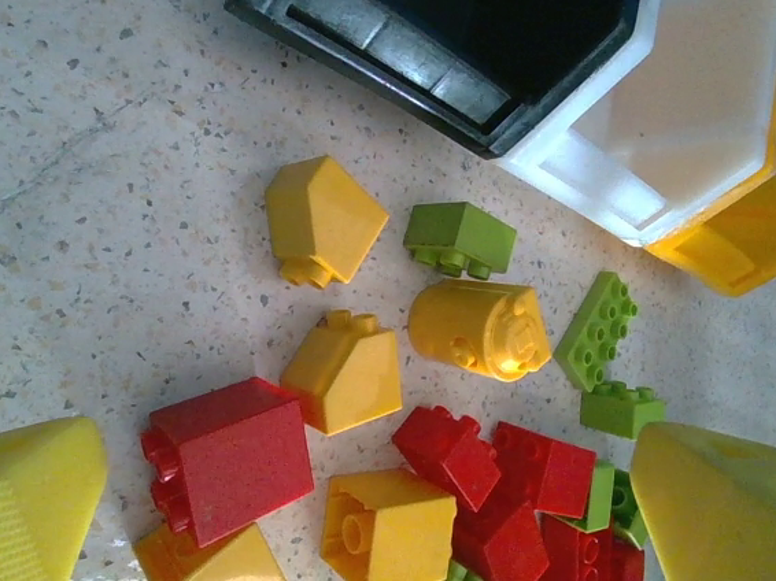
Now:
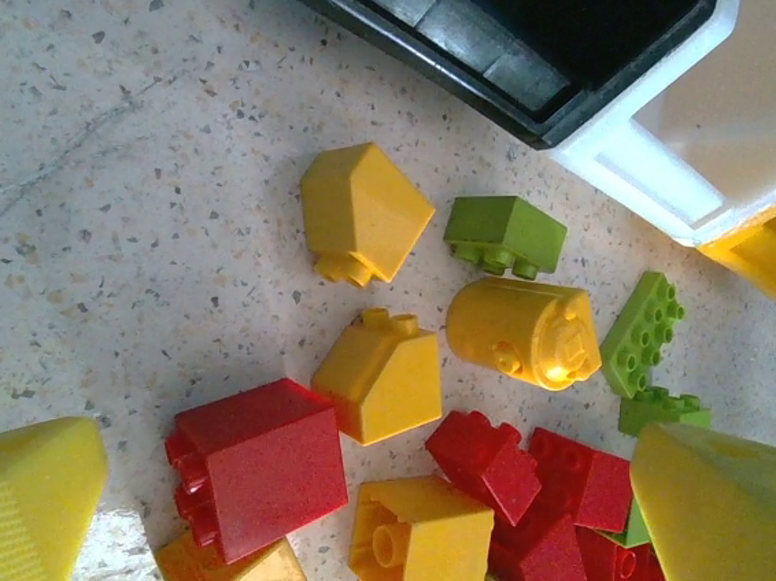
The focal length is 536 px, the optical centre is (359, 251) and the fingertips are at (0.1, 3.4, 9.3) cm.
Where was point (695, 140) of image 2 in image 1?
[639, 148]
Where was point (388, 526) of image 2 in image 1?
[356, 515]
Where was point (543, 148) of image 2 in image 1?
[492, 158]
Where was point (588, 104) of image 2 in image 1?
[529, 117]
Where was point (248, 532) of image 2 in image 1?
[220, 517]
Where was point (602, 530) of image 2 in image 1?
[563, 516]
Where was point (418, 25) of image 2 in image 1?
[367, 48]
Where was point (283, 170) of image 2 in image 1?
[248, 183]
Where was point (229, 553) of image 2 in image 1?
[202, 537]
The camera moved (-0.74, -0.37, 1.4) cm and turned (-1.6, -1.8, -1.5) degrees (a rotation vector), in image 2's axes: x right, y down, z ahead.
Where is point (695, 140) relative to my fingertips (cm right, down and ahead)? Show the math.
Match in image 1: (639, 148)
Lens distortion: small
Corrected for the turn = (639, 148) rotated by (1.6, 1.8, 1.5) degrees = (665, 138)
Parallax in x = 665 - 695 = -30 px
Pixels from centre = 665 - 359 = 306 px
Depth = (focal length * move right - pixels from centre * move ahead) / parallax = (536 * (-0.74) - 306 * 1.4) / (-30) = (-396.64 - 428.4) / (-30) = -825.04 / (-30) = 27.5 cm
Right of the camera ≈ 17.5 cm
Down from the camera ≈ -5.8 cm
Offset = (right, down, depth) - fingertips = (17.5, -5.8, 27.5) - (0.1, 3.4, 9.3) = (17.4, -9.2, 18.2) cm
Would closing now pinch that exact spot? no
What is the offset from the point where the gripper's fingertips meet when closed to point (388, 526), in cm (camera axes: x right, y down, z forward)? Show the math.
Match in image 1: (356, 515)
Lens distortion: small
Corrected for the turn = (356, 515) rotated by (1.6, 1.8, 1.5) degrees = (366, 497)
Parallax in y = 497 - 526 = -29 px
Pixels from centre = 497 - 251 = 246 px
Depth = (focal length * move down - pixels from centre * move ahead) / parallax = (536 * (-0.37) - 246 * 1.4) / (-29) = (-198.32 - 344.4) / (-29) = -542.72 / (-29) = 18.7 cm
Right of the camera = (x - centre x) * depth / focal length = (388 - 359) * 18.7 / 536 = 1.0 cm
Down from the camera = (y - centre y) * depth / focal length = (526 - 251) * 18.7 / 536 = 9.6 cm
Offset = (right, down, depth) - fingertips = (1.0, 9.6, 18.7) - (0.1, 3.4, 9.3) = (0.9, 6.2, 9.4) cm
Would closing now pinch that exact spot? no
